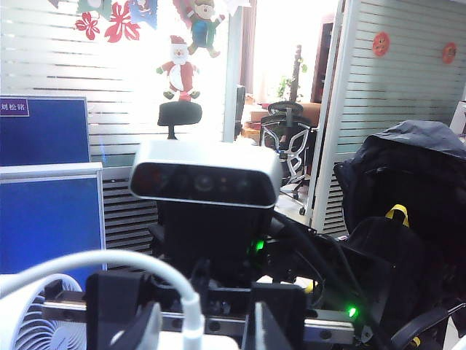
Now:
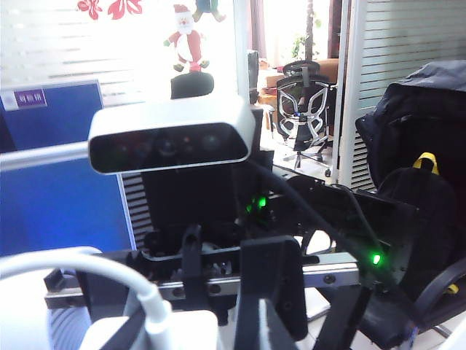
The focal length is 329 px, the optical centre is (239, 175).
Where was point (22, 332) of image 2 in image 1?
out of view
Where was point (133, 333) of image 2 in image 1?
on the gripper
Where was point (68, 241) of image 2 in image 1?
hidden
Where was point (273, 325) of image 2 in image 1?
on the gripper
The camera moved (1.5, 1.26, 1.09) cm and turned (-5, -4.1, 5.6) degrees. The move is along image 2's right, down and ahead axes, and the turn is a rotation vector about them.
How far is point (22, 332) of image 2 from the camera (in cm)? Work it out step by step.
Same point in image 1: out of view, so can't triangulate
Depth by eye ≈ 39.1 cm
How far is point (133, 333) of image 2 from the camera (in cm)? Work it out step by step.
Same point in image 1: it moves with the camera, so can't triangulate
Depth by eye ≈ 8.0 cm
